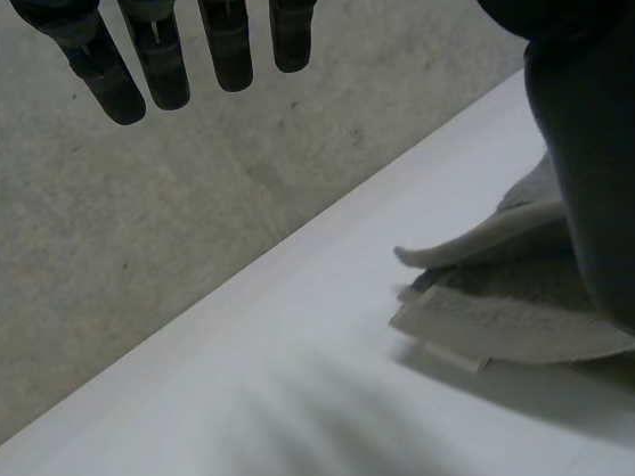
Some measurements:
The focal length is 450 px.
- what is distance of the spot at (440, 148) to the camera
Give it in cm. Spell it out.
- seventy-two centimetres
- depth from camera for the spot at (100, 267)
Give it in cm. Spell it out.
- fifty-nine centimetres
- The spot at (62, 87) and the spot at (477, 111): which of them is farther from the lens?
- the spot at (477, 111)
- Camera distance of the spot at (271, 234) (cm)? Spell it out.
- seventy centimetres
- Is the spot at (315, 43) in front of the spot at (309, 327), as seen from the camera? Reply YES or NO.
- NO
